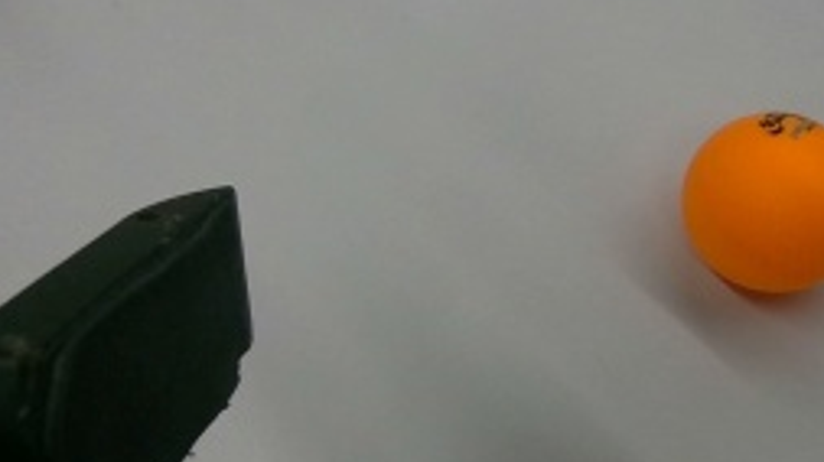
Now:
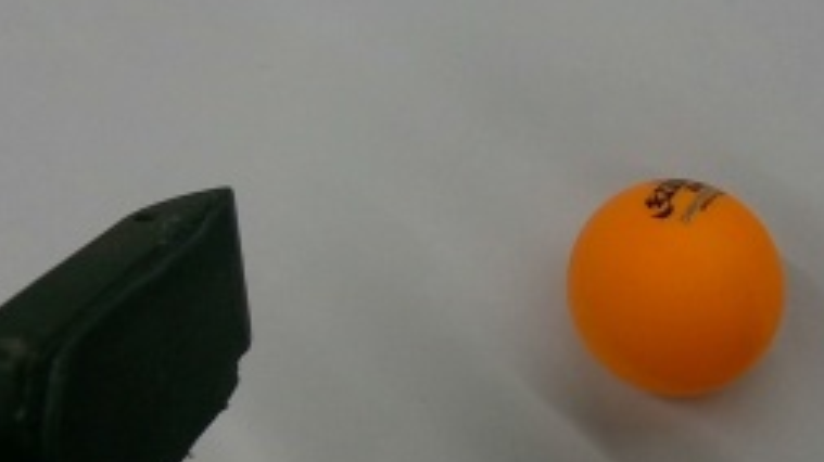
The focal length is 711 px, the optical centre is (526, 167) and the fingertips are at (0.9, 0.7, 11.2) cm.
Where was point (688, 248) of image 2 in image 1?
[796, 160]
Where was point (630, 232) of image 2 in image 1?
[746, 145]
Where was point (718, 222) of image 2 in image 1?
[819, 144]
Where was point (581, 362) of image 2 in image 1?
[683, 264]
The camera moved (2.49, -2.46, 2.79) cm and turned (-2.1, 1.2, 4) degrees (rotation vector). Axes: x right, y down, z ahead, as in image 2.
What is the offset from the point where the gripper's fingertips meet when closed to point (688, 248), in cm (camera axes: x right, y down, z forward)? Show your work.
Match in image 1: (796, 160)
Lens distortion: small
Corrected for the turn = (796, 160) rotated by (2.1, -1.2, -4) degrees = (777, 116)
Shift in y = 116 - 248 = -132 px
Pixels from centre = 116 - 167 = -51 px
Depth = (focal length · move down - pixels from centre · move ahead) / shift = (711 · (-2.46) - (-51) · 2.79) / (-132) = (-1749.06 - (-142.29)) / (-132) = -1606.77 / (-132) = 12.2 cm
Right of the camera = (x - centre x) · depth / focal length = (688 - 526) · 12.2 / 711 = 2.8 cm
Down from the camera = (y - centre y) · depth / focal length = (248 - 167) · 12.2 / 711 = 1.4 cm
Offset = (right, down, depth) - fingertips = (2.8, 1.4, 12.2) - (0.9, 0.7, 11.2) = (1.9, 0.7, 1.0) cm
Between the fingers? maybe
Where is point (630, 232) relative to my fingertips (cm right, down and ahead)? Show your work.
Match in image 1: (746, 145)
Lens distortion: small
Corrected for the turn = (746, 145) rotated by (2.1, -1.2, -4) degrees = (727, 104)
Shift in y = 104 - 232 = -128 px
Pixels from centre = 104 - 167 = -63 px
Depth = (focal length · move down - pixels from centre · move ahead) / shift = (711 · (-2.46) - (-63) · 2.79) / (-128) = (-1749.06 - (-175.77)) / (-128) = -1573.29 / (-128) = 12.3 cm
Right of the camera = (x - centre x) · depth / focal length = (630 - 526) · 12.3 / 711 = 1.8 cm
Down from the camera = (y - centre y) · depth / focal length = (232 - 167) · 12.3 / 711 = 1.1 cm
Offset = (right, down, depth) - fingertips = (1.8, 1.1, 12.3) - (0.9, 0.7, 11.2) = (0.9, 0.4, 1.1) cm
Between the fingers? maybe
